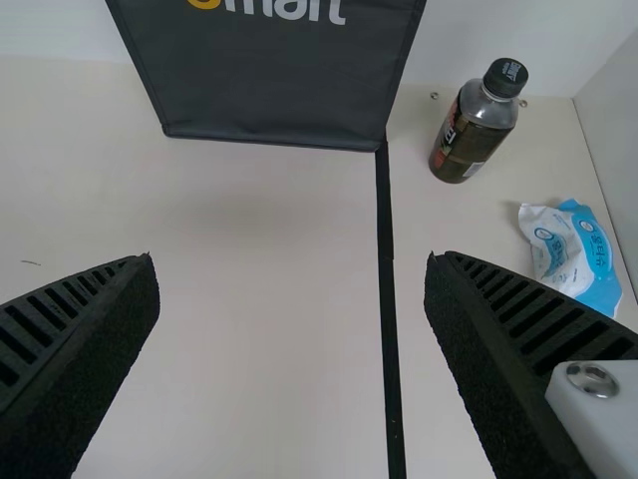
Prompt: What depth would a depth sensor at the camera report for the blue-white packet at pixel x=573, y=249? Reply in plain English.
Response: That's 426 millimeters.

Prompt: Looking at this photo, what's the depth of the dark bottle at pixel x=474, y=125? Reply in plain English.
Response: Maybe 423 millimeters.

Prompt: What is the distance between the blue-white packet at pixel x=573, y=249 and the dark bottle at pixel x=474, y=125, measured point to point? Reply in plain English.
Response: 175 millimeters

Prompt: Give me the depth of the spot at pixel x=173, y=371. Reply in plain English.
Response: Close to 403 millimeters.

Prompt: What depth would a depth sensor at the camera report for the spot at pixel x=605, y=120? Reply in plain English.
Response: The spot at pixel x=605, y=120 sits about 545 millimeters away.

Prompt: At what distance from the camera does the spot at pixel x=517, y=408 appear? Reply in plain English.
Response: Close to 65 millimeters.

